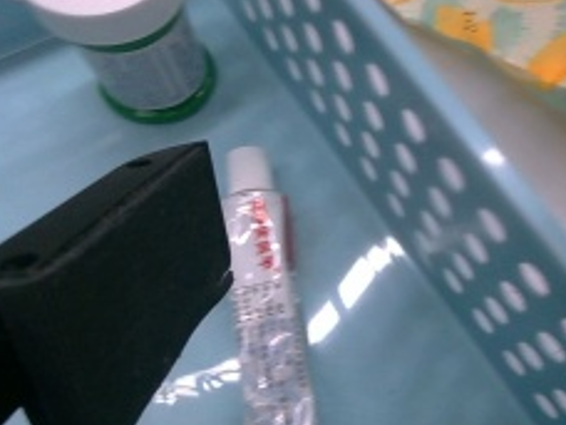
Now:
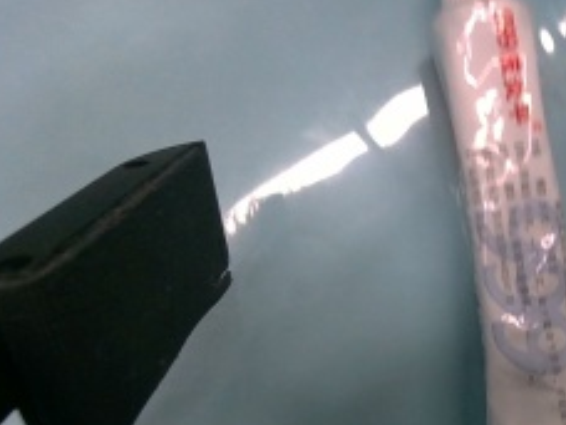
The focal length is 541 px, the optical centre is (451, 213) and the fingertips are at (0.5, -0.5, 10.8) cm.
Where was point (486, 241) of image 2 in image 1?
[244, 347]
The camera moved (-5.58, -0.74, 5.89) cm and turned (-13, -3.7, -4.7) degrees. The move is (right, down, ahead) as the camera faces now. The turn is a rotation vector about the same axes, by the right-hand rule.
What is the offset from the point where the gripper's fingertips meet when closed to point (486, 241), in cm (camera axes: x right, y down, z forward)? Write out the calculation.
Match in image 1: (244, 347)
Lens distortion: small
Corrected for the turn = (244, 347) rotated by (13, 3.7, 4.7) degrees = (283, 205)
Disparity in x = 283 - 486 = -203 px
Pixels from centre = 283 - 451 = -168 px
Depth = (focal length * move right - pixels from centre * move ahead) / disparity = (541 * (-5.58) - (-168) * 5.89) / (-203) = (-3018.78 - (-989.52)) / (-203) = -2029.26 / (-203) = 10.0 cm
Right of the camera = (x - centre x) * depth / focal length = (486 - 451) * 10.0 / 541 = 0.6 cm
Down from the camera = (y - centre y) * depth / focal length = (241 - 213) * 10.0 / 541 = 0.5 cm
From the fingertips = (right, down, depth) - fingertips = (0.6, 0.5, 10.0) - (0.5, -0.5, 10.8) = (0.1, 1.0, -0.8) cm
Would the fingertips close on that exact spot? yes
